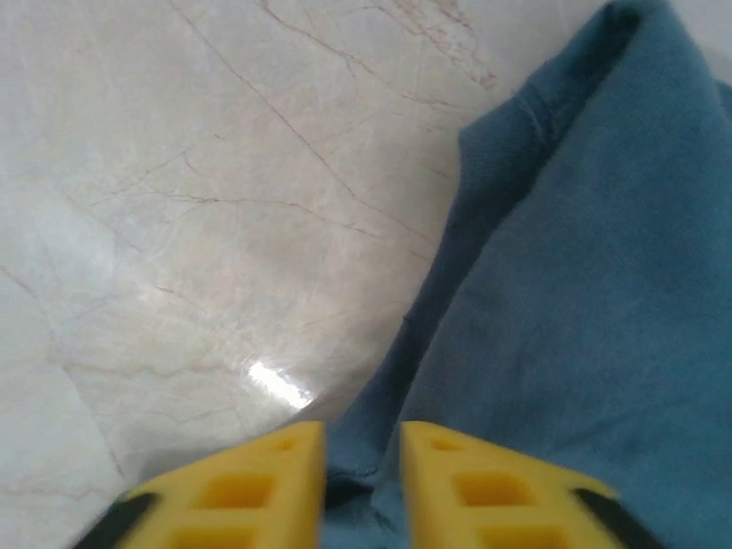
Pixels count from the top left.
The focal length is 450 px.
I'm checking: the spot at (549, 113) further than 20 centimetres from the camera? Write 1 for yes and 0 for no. 0
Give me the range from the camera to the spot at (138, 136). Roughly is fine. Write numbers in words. twelve centimetres
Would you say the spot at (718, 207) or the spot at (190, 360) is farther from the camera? the spot at (190, 360)
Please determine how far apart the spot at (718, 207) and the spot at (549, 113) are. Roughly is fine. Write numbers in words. four centimetres
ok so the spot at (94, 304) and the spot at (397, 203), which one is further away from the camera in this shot the spot at (94, 304)
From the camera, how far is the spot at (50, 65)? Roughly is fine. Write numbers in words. twelve centimetres
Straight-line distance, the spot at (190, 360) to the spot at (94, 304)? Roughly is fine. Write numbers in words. three centimetres
